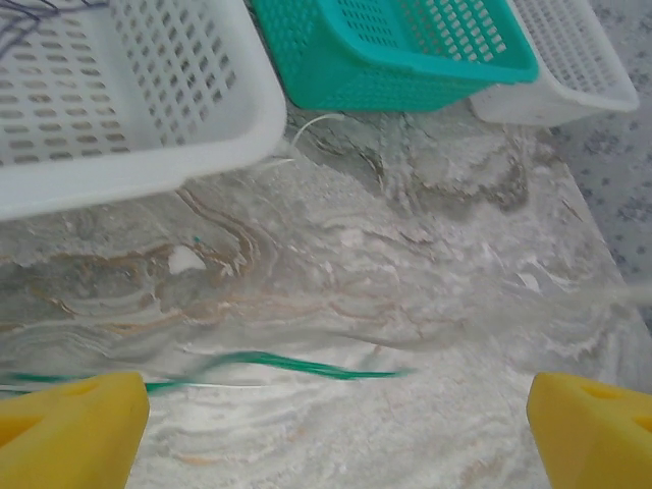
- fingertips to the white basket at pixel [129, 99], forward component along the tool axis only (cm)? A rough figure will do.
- 20 cm.
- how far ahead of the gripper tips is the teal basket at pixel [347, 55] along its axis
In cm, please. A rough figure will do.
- 21 cm.
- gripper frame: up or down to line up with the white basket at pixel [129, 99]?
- Up.
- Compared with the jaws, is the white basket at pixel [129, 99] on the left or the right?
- Left.
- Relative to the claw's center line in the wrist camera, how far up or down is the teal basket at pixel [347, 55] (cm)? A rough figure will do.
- Up: 7 cm.
